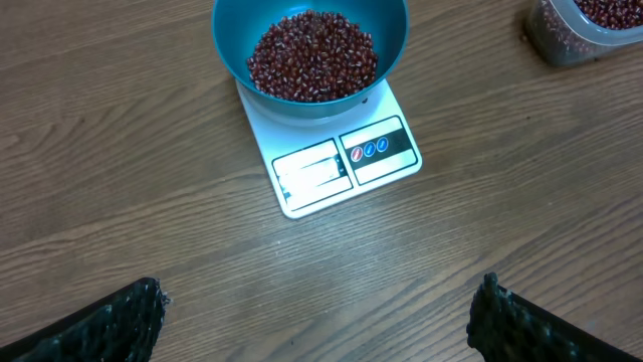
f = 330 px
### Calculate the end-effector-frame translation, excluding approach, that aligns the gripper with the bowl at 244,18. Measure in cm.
Move the gripper 7.5 cm left and 7.5 cm up.

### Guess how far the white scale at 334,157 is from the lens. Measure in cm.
Estimated at 33.0 cm.

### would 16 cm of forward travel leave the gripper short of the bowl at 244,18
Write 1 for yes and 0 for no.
1

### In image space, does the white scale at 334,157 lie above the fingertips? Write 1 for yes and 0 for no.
1.

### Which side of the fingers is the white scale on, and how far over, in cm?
1.1 cm right, roughly.

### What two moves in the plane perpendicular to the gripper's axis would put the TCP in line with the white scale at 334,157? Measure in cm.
The sideways and vertical offset from the gripper's axis to the white scale at 334,157 is 1.1 cm right and 5.1 cm down.

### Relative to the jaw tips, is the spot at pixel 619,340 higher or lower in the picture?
In the picture, the spot at pixel 619,340 appears lower than the jaw tips.

